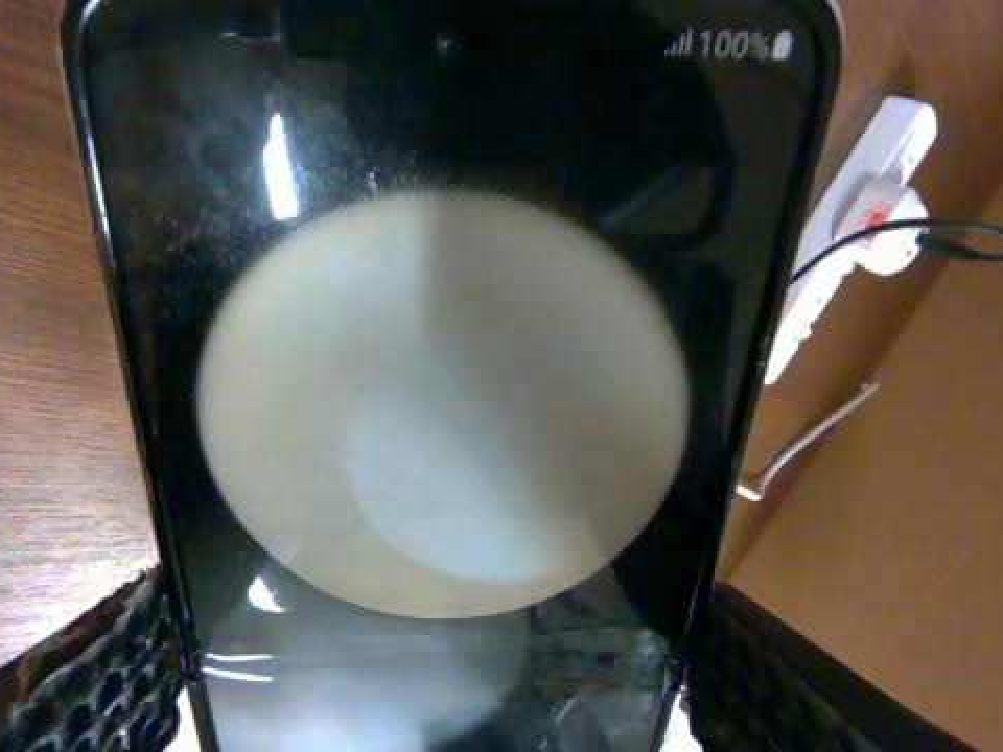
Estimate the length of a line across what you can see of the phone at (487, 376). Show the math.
Real span ≈ 7.6 cm
Opposite edges: (126, 376), (761, 376)
Span in pixels = 761 − 126 = 635 px
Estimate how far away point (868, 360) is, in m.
0.749
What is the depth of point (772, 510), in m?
0.819
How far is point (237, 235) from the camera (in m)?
0.074
